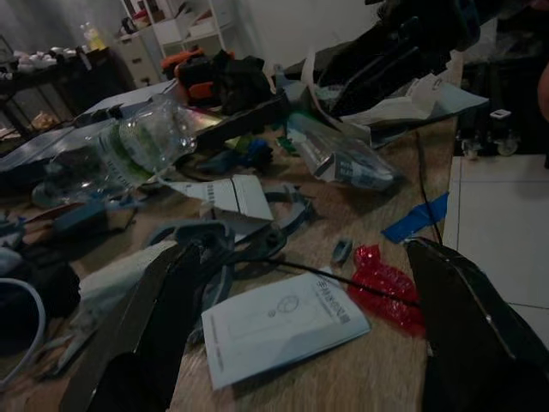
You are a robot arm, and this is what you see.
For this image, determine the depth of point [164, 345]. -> 76 mm
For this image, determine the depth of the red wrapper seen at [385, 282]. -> 208 mm
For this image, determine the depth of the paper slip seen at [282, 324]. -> 197 mm
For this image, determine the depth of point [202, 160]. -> 401 mm
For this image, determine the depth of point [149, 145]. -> 369 mm
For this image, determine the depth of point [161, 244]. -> 271 mm
